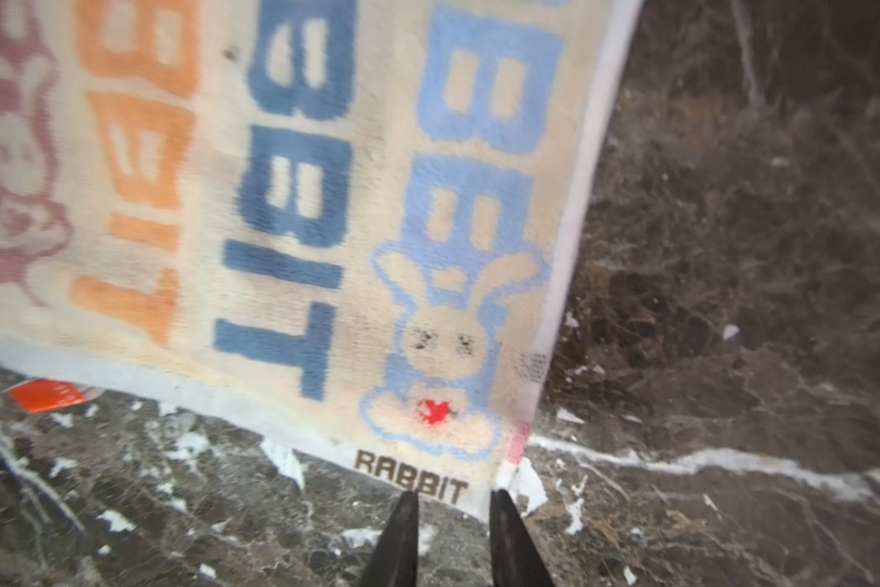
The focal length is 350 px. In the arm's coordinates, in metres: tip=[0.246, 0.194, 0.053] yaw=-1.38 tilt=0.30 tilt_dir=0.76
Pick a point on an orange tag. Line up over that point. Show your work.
Orange tag: at (43, 395)
Going straight down, the gripper lands at: (466, 427)
Error right in the image ≈ -0.173 m
Error up in the image ≈ 0.008 m
Image right, in the arm's axes = (cos(yaw), sin(yaw)) = (cos(-1.38), sin(-1.38)) = (0.190, -0.982)
Image up, in the arm's axes = (-sin(yaw), cos(yaw)) = (0.982, 0.190)
Move = error right × image right + error up × image up = -0.173 × (0.190, -0.982) + 0.008 × (0.982, 0.190) = (-0.025, 0.171) m
Target = tip + move = (0.246, 0.194) + (-0.025, 0.171) = (0.221, 0.365) m
Distance to move = √((-0.025)² + 0.171²) = 0.173 m
Lined up already (within 0.02 m)? 0.173 ≥ 0.02, so no
